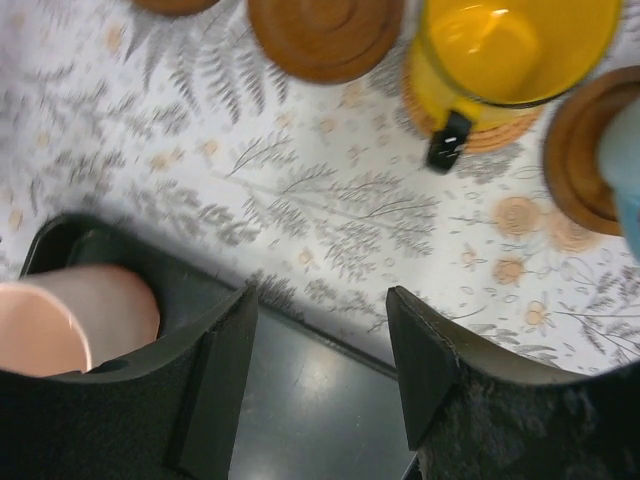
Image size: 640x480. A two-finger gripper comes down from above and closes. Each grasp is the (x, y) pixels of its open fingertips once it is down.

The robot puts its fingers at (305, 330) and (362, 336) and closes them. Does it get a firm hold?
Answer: No

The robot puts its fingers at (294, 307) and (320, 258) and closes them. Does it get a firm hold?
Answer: No

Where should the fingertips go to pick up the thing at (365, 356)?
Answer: [[320, 348], [337, 314]]

